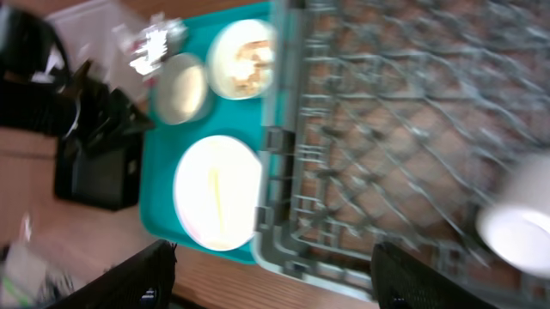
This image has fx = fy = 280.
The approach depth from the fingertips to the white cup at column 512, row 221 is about 3.8 in.
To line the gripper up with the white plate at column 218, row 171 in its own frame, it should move 3.7 in to the left and 6.0 in down.
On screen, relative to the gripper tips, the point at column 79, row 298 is lower.
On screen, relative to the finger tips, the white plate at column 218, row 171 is higher.
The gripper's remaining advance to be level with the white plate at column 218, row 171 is 13.6 in.
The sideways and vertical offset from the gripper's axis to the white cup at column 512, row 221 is 7.1 in to the right and 2.5 in down.
